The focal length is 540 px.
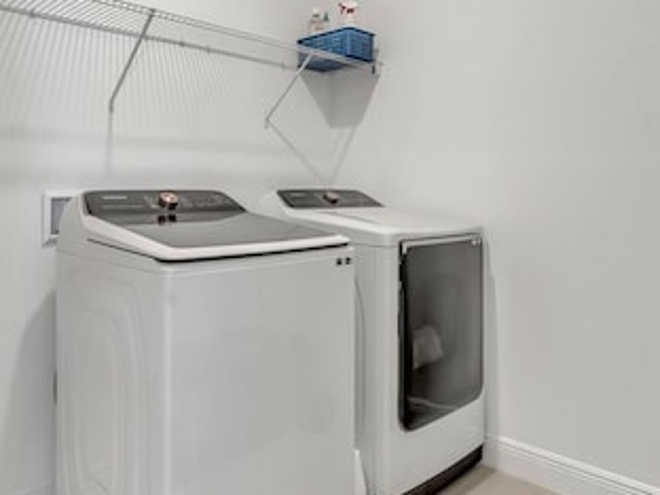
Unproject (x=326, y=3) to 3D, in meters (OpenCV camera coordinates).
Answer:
(-0.04, -1.35, 2.86)

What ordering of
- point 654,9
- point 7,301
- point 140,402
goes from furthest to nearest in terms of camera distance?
point 654,9 → point 7,301 → point 140,402

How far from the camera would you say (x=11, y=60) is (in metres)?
1.60

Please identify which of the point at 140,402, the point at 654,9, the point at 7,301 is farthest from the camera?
the point at 654,9

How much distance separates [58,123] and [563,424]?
2.18 meters

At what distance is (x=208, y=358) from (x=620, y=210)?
160cm

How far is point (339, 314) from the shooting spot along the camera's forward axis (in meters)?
1.66

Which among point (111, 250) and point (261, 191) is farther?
point (261, 191)

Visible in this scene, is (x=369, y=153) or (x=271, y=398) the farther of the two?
(x=369, y=153)

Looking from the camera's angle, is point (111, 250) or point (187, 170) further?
point (187, 170)

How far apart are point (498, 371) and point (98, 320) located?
65.4 inches

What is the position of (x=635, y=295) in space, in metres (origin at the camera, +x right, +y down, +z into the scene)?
(1.04, 0.15, 2.12)

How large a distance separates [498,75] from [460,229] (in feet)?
2.25

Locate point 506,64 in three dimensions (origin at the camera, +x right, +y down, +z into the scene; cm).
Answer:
(70, -77, 229)

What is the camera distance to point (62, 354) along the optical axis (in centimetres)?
166

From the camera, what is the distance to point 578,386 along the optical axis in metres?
2.25

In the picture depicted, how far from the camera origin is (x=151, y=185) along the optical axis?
2.06 metres

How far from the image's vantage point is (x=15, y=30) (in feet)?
5.25

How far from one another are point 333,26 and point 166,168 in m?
1.30

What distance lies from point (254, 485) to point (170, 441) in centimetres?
31

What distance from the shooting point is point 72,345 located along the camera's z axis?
160cm

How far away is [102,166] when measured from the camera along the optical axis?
1887 mm

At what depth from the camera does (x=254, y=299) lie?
139cm
